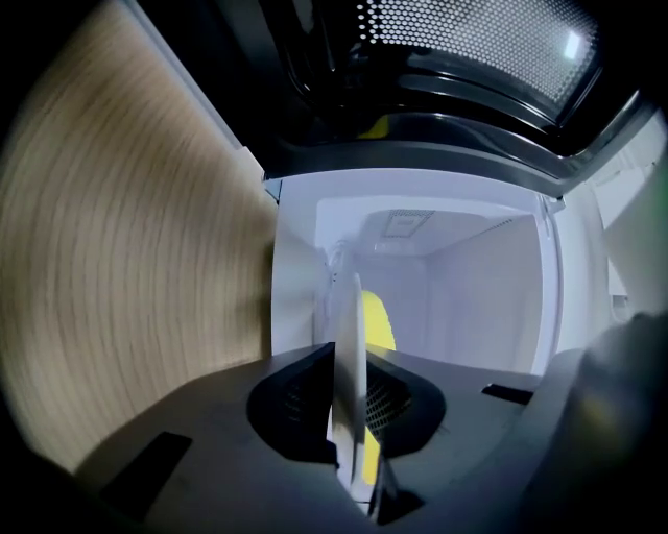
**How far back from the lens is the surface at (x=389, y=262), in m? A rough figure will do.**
0.31 metres

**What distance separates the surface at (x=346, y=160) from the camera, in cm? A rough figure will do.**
7 centimetres

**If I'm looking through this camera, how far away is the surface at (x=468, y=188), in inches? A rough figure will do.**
3 inches

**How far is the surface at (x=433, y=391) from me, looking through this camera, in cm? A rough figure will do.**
5 centimetres

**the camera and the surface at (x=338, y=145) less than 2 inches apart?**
no

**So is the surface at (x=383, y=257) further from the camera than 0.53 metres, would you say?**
no

